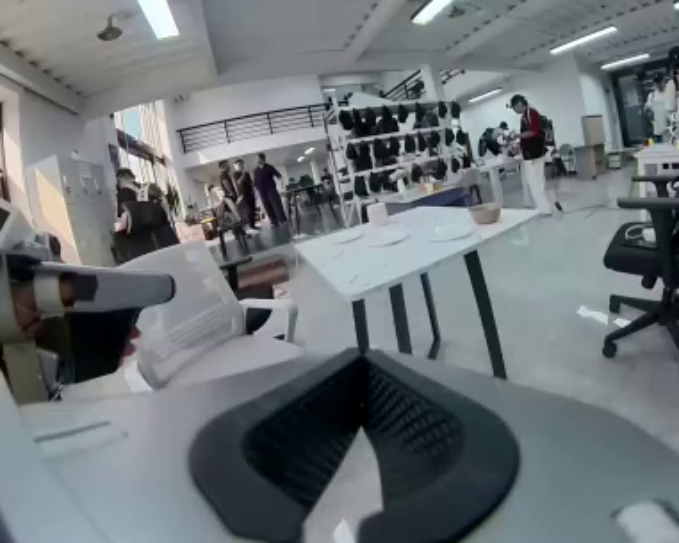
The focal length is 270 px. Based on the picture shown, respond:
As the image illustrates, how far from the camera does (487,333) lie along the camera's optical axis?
92.7cm

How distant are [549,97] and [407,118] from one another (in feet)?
11.914

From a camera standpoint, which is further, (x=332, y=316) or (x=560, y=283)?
(x=332, y=316)

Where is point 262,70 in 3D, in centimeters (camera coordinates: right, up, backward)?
(-107.9, 258.0, -287.5)

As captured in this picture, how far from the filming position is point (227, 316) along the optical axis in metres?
1.146

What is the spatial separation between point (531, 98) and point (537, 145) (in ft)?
9.440

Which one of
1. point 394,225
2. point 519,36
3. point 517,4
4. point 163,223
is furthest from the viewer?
point 519,36

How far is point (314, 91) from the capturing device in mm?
4497

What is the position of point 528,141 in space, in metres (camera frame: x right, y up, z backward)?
(2.291, 1.504, -2.536)

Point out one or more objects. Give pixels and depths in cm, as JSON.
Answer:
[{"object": "table", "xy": [396, 257], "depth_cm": 69.2}]

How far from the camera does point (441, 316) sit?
1.694m

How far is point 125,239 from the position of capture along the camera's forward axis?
1112mm

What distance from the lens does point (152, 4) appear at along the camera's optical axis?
1.085m

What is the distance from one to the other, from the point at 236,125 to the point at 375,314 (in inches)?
172.46

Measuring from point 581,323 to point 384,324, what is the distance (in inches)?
46.42

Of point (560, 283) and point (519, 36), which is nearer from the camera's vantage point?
point (560, 283)

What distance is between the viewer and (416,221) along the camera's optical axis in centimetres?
102.5

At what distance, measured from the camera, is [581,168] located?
370.1 centimetres
